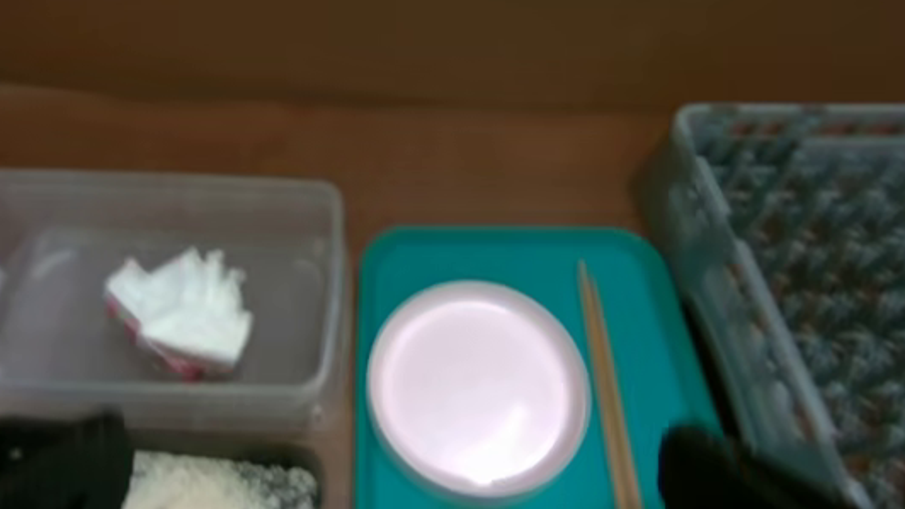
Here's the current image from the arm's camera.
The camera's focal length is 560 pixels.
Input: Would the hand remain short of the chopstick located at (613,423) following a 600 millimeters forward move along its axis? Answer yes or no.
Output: No.
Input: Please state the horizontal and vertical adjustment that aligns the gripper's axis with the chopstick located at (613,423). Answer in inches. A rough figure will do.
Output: 7 inches right, 11 inches down.
